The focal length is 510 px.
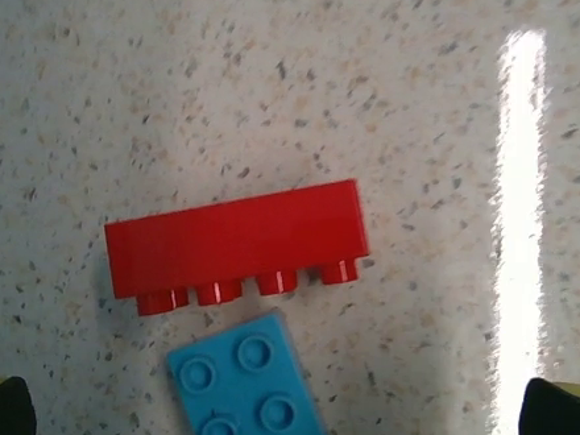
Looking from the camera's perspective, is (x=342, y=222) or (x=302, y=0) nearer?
(x=342, y=222)

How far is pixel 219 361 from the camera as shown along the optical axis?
0.132 m

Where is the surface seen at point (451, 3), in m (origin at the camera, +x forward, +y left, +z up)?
(0.158, -0.049, 0.065)

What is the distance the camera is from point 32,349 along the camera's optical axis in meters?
0.155

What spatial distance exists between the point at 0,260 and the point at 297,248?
0.100 meters

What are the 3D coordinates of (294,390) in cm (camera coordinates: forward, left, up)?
(13.1, -0.1, -4.4)

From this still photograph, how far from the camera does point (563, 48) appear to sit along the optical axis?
15.5 centimetres

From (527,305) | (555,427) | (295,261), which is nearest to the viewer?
(555,427)

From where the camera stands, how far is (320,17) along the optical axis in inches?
6.30

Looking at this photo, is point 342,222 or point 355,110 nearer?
point 342,222

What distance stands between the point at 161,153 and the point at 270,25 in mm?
53

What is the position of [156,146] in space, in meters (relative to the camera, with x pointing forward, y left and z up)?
(0.159, 0.042, 0.022)

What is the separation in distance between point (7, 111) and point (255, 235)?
0.100 m

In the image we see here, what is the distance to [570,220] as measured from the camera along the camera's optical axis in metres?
0.151

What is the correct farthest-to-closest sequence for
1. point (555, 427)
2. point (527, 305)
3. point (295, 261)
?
point (527, 305) → point (295, 261) → point (555, 427)

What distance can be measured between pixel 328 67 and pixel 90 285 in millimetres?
100

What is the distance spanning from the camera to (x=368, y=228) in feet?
0.502

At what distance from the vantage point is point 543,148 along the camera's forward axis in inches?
6.02

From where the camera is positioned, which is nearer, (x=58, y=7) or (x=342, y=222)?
(x=342, y=222)

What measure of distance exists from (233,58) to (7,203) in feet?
0.282

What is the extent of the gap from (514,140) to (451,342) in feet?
0.203

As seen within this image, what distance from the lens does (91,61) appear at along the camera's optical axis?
6.41 inches

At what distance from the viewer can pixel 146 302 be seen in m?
0.126
